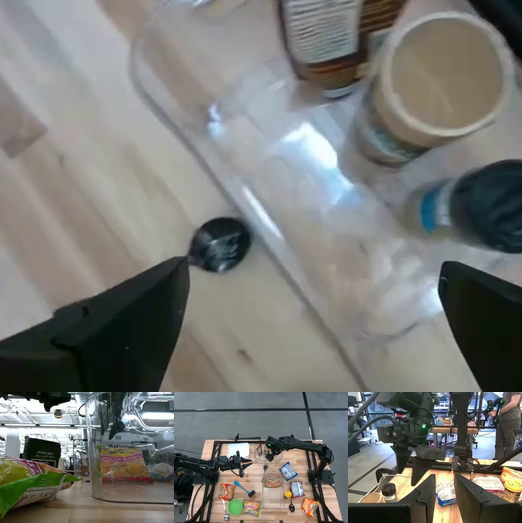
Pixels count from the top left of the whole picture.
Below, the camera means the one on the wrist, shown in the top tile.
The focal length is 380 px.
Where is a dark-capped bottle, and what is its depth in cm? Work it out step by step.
Position in the image: (505, 209)
Edges: (474, 246), (492, 163)
Span in pixels = sqrt((492 - 474)^2 + (246 - 163)^2) = 85 px
Real span: about 4.0 cm
Depth = focal length * real span / span in pixels = 380 * 4.0 / 85 = 17.9 cm
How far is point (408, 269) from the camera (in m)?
0.28
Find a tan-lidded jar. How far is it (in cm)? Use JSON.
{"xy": [435, 79], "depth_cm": 17.3}
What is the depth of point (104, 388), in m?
0.07
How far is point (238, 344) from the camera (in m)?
0.29
